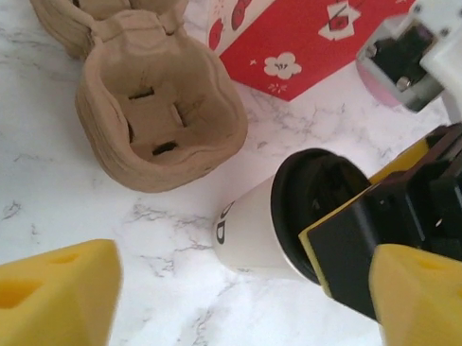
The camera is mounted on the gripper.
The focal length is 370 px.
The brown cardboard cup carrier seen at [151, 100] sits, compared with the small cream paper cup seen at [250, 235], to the left in the photo.
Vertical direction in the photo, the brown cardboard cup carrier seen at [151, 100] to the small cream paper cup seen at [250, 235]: down.
